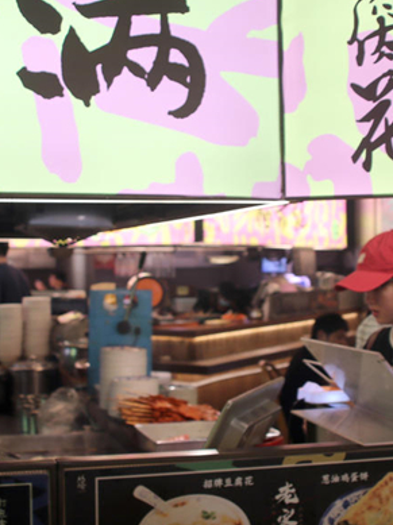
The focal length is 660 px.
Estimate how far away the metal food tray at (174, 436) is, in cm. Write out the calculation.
Edges: (134, 427), (215, 423)
Real span ≈ 33.1 cm
Span in pixels = √((215 − 134)² + (427 − 423)²) = 81 px
Depth = focal length × real span / span in pixels = 660 × 33.1 / 81 = 269.7 cm
